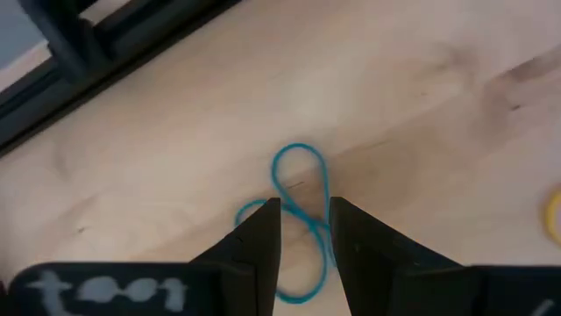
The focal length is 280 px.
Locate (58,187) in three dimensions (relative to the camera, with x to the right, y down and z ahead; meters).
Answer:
(-0.143, 0.017, 0.180)

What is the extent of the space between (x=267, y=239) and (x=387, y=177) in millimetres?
92

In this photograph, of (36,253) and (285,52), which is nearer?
(285,52)

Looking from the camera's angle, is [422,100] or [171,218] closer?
[422,100]

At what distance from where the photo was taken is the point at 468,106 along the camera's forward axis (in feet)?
0.447

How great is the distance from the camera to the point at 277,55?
15.0cm

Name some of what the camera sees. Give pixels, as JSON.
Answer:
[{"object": "twisted teal band", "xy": [298, 171]}]

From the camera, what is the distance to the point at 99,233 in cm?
17.6

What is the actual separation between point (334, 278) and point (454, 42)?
13.4 cm

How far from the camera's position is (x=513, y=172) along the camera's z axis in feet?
0.442

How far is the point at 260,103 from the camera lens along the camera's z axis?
154 mm

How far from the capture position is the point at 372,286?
0.229 ft

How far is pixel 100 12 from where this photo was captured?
159mm

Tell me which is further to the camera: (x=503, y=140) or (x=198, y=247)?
(x=198, y=247)

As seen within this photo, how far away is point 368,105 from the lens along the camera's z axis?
0.473 feet

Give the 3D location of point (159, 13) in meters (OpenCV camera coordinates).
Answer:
(-0.062, -0.075, 0.144)

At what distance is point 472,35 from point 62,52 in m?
0.198

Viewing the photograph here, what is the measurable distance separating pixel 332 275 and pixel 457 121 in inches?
3.97
